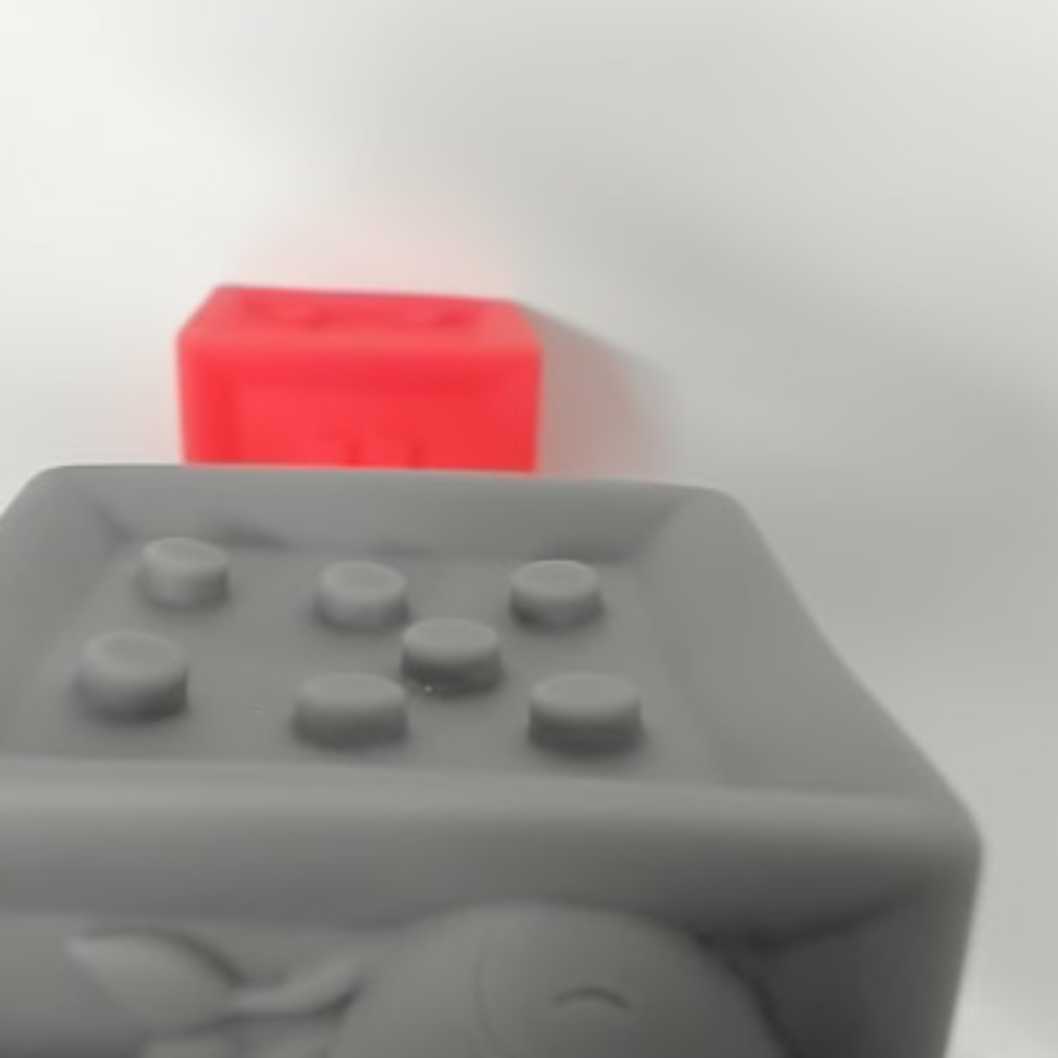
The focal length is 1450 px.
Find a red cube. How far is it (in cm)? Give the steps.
Pixel: (297, 378)
Edges: (178, 372), (537, 384)
Size in the image = sqrt((537 - 178)**2 + (384 - 372)**2) = 359 px
Physical size ~ 5.3 cm
Depth = focal length * physical size / size in the image = 1450 * 5.3 / 359 = 21.4 cm
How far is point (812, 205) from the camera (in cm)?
25.9
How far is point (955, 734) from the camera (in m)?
0.285
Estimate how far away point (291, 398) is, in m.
0.218
